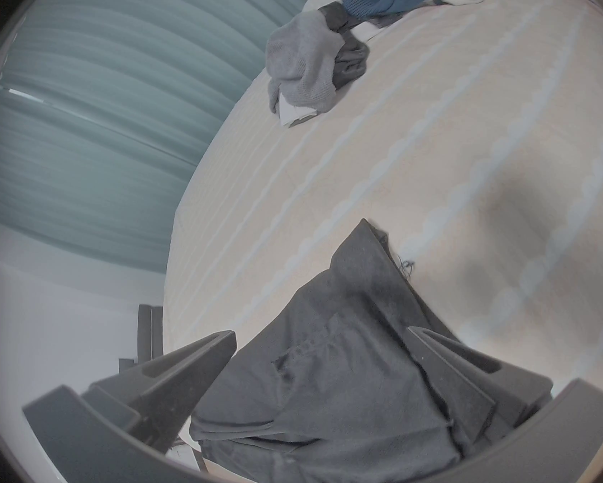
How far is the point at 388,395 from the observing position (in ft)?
0.34

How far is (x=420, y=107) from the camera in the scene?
144 mm

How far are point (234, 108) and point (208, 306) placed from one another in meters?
1.03

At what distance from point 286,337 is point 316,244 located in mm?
105

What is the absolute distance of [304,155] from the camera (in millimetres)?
259

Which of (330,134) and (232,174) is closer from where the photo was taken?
(330,134)

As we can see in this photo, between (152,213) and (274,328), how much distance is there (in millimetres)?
1933

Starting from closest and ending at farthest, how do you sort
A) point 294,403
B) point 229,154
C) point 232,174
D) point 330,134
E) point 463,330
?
point 463,330 → point 294,403 → point 330,134 → point 232,174 → point 229,154

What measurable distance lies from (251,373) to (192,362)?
202 millimetres

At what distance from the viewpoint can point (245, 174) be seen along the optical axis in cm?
40.4

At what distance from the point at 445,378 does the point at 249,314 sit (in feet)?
0.83

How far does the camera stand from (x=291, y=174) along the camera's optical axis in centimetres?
26.9

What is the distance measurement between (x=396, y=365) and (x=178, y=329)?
691 millimetres

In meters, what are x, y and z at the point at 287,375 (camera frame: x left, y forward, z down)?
(0.017, 0.170, 0.140)

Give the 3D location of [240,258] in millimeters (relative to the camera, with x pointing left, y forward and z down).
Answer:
(106, 315, 30)

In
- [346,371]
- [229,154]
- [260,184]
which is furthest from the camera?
[229,154]

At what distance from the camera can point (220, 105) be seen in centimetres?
108.0

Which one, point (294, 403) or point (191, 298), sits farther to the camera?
point (191, 298)

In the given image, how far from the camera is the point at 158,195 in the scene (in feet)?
4.59

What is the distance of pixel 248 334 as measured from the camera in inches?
9.83

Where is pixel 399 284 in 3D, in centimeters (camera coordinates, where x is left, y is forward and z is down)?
(-7.1, 12.3, 3.2)

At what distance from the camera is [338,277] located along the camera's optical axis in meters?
0.16

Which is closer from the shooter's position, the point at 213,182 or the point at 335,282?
the point at 335,282
